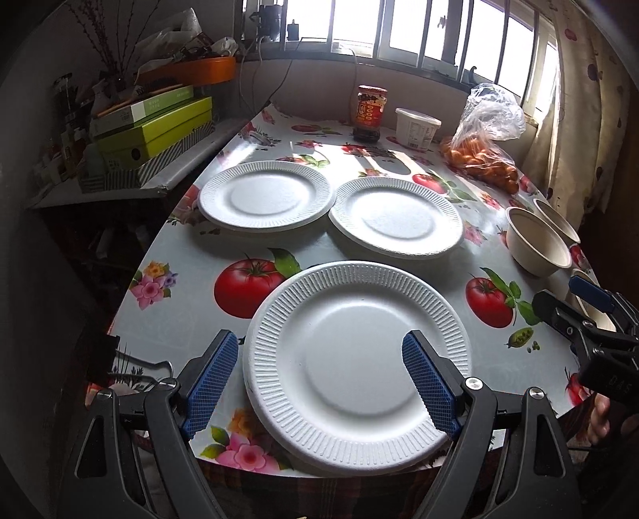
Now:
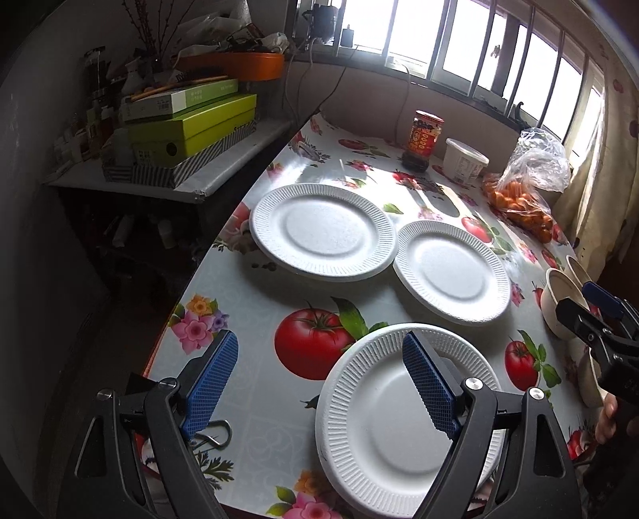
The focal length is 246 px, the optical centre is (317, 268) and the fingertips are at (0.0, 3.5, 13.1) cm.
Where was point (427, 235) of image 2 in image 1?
[370, 189]
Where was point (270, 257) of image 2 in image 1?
[214, 222]
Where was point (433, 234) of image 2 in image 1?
[377, 188]
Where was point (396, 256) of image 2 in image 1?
[332, 207]
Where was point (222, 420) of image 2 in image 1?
[165, 362]
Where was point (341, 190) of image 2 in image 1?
[284, 163]
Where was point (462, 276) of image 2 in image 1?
[407, 220]
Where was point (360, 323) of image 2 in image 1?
[294, 266]
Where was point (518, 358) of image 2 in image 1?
[484, 294]
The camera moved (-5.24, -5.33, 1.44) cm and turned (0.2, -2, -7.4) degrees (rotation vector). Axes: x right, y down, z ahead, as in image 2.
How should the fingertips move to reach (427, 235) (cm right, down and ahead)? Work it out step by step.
In image 1: (370, 189)
Lens distortion: too large to triangulate
Depth: about 31.3 cm
Right of the camera: about 15.1 cm
Down from the camera: about -4.5 cm
From the fingertips = (right, down, depth) - fingertips = (15.1, -4.5, 31.3) - (0.0, 3.5, 13.1) = (15.1, -8.0, 18.2) cm
Between the fingers? no
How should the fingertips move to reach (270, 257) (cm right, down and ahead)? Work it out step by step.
In image 1: (214, 222)
Lens distortion: too large to triangulate
Depth: about 23.4 cm
Right of the camera = (x - centre x) * depth / focal length = (270 - 317) * 23.4 / 246 = -4.5 cm
Down from the camera = (y - centre y) * depth / focal length = (257 - 268) * 23.4 / 246 = -1.0 cm
From the fingertips = (right, down, depth) - fingertips = (-4.5, -1.0, 23.4) - (0.0, 3.5, 13.1) = (-4.5, -4.5, 10.3) cm
Between the fingers? no
